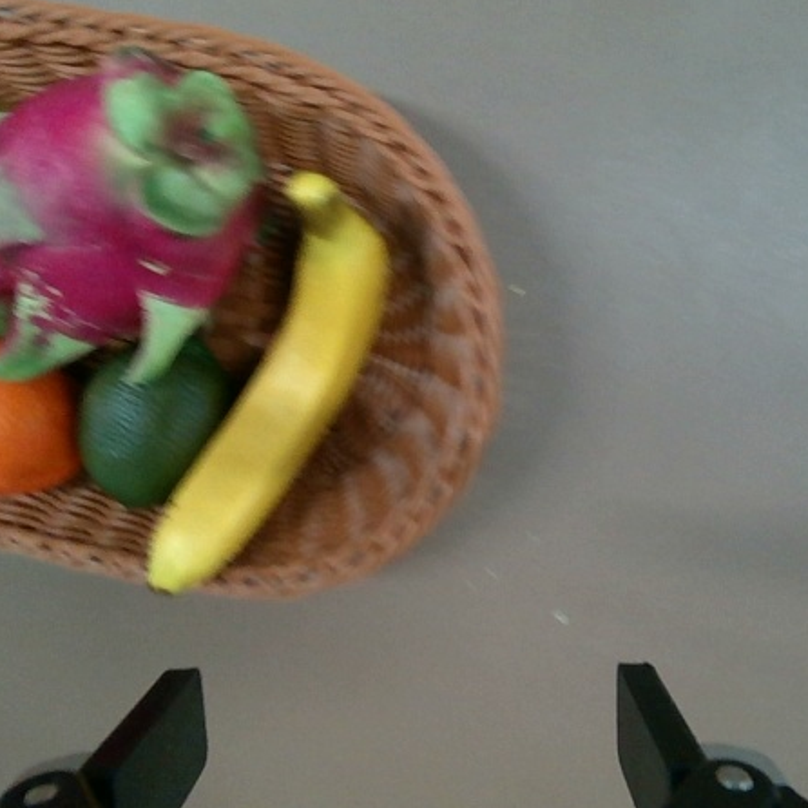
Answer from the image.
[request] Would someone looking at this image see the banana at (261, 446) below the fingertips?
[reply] No.
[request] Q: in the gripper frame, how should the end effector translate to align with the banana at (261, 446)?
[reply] About 74 mm to the left and 32 mm up.
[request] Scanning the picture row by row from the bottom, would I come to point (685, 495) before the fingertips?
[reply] No.
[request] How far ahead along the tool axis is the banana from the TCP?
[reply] 150 mm more.
